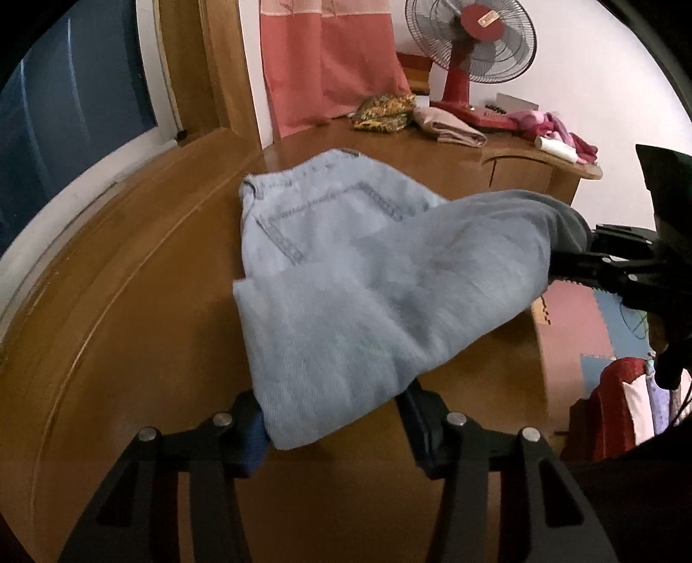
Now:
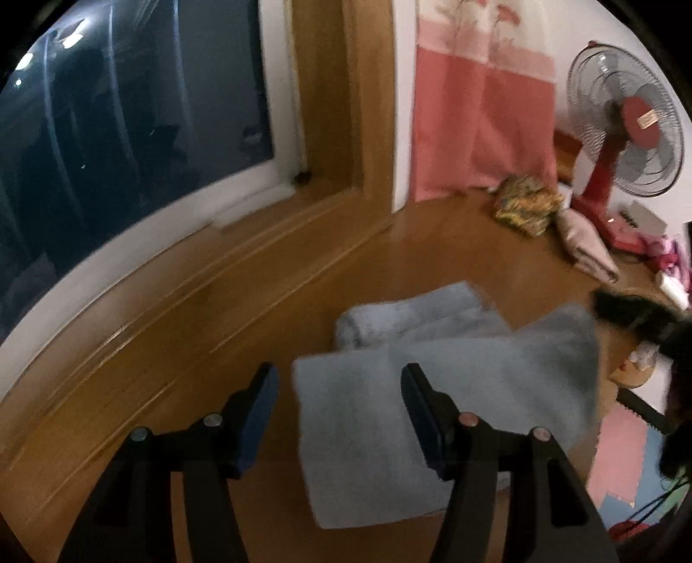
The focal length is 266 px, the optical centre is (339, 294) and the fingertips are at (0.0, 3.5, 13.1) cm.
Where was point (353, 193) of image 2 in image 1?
[223, 131]
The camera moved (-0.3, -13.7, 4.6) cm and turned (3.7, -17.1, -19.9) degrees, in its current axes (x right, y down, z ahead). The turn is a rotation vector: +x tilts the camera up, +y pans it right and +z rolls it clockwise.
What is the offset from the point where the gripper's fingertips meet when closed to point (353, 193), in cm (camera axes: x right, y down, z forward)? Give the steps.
Same point in image 1: (223, 131)
Lens distortion: too large to triangulate
Depth by eye ≈ 33.9 cm
Right of the camera ≈ 1.9 cm
Down from the camera ≈ -13.4 cm
Offset = (right, down, depth) − fingertips = (1.9, -13.4, 33.9) − (0.0, 3.5, 13.1) = (1.9, -16.9, 20.8) cm
Between the fingers? no
